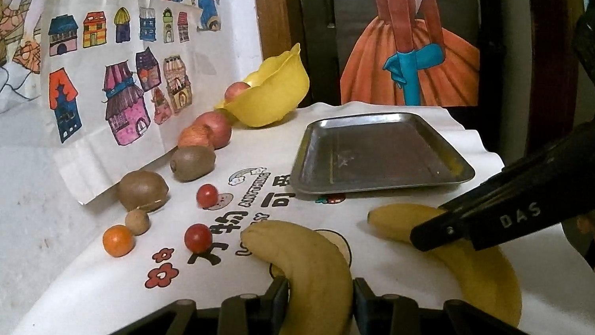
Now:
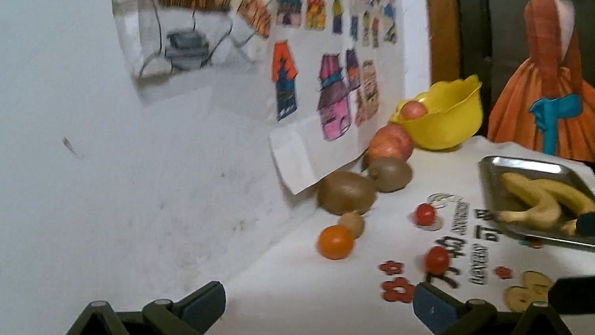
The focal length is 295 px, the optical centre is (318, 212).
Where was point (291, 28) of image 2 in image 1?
[67, 55]
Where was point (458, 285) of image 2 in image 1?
[219, 261]
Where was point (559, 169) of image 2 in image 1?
[399, 117]
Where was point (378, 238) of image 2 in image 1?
[162, 228]
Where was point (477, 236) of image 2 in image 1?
[266, 204]
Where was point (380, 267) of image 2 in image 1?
[154, 256]
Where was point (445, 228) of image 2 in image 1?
[232, 203]
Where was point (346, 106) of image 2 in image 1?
[142, 107]
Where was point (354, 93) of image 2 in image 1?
[151, 92]
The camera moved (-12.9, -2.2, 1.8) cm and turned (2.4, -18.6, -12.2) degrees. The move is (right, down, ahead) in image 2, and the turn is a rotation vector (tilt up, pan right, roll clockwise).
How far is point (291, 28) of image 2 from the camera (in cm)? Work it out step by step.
Same point in image 1: (67, 55)
Lens distortion: too large to triangulate
Depth by eye ≈ 25.8 cm
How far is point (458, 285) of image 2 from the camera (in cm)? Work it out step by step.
Same point in image 1: (219, 261)
Lens distortion: too large to triangulate
Depth by eye ≈ 22.4 cm
